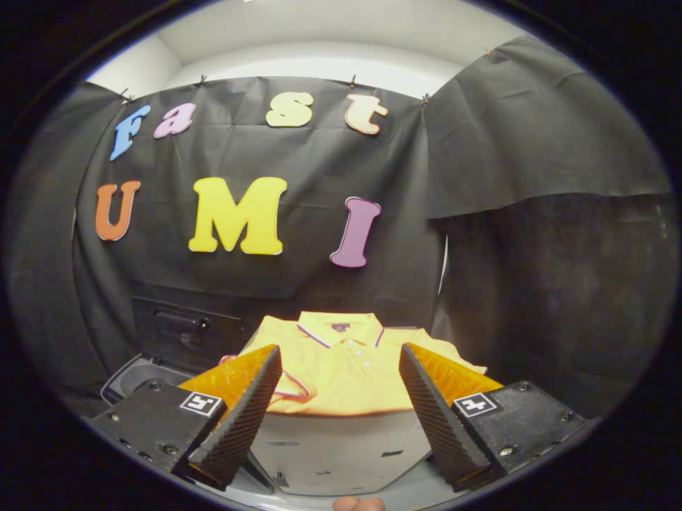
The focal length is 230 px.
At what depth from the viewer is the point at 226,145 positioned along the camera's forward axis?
723 millimetres

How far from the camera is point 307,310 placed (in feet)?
2.729

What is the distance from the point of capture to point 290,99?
0.780 meters

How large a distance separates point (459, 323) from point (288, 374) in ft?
2.249

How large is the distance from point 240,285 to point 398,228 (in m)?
0.647

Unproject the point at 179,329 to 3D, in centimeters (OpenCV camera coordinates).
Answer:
(-41.5, 21.5, 44.4)

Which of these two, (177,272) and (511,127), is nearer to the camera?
(511,127)

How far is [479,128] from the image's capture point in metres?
0.575

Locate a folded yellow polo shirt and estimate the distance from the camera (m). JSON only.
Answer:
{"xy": [339, 363], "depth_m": 0.328}

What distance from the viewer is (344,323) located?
18.21 inches

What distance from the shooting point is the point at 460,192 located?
0.725 m

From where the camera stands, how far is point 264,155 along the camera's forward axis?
2.528 feet

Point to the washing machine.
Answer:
(129,379)

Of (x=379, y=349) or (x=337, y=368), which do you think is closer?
(x=337, y=368)

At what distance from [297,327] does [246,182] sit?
626 mm

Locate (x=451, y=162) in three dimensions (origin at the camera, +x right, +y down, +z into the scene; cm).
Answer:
(44.1, -43.3, 76.9)

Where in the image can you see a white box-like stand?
[339, 446]

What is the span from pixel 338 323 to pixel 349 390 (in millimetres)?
217

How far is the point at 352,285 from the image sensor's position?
86.3 cm

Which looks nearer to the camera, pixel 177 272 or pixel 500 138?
pixel 500 138
